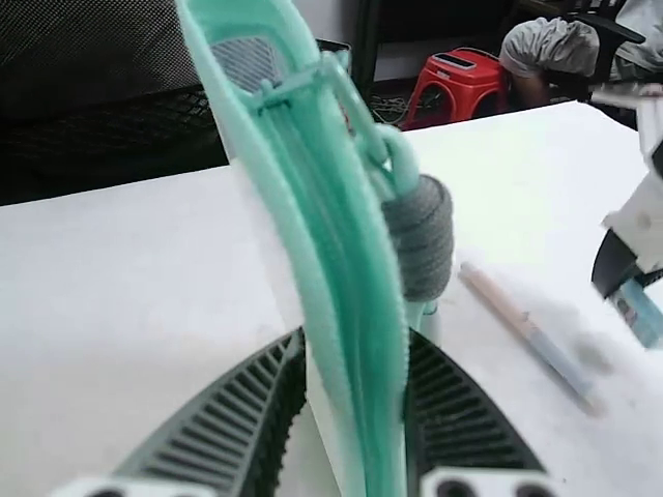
(1) What depth does the camera see the spot at column 473, row 17 at in centimeters? Round it. Just the number.
Solution: 219
(2) Judging from the image, how far is the spot at column 474, row 61 from the spot at column 473, row 17 in centimeters? Round it. Just the number.
Solution: 39
(3) dist the spot at column 195, row 333 to the spot at column 283, row 324 in centimeters? Round it. Just the number.
Solution: 6
(4) Compare the spot at column 618, row 205 with the spot at column 653, row 237: which one is closer to the camera?
Solution: spot at column 653, row 237
(5) What's nearer the camera in this picture, the spot at column 283, row 324 or the spot at column 397, row 19?
Solution: spot at column 283, row 324
(6) If I drew a straight line from the spot at column 618, row 205 to the spot at column 653, row 237, how long would it be in centimeters? Round it. Just the number.
Solution: 22
(7) Which is closer: the spot at column 195, row 333, the spot at column 474, row 61?
Solution: spot at column 195, row 333
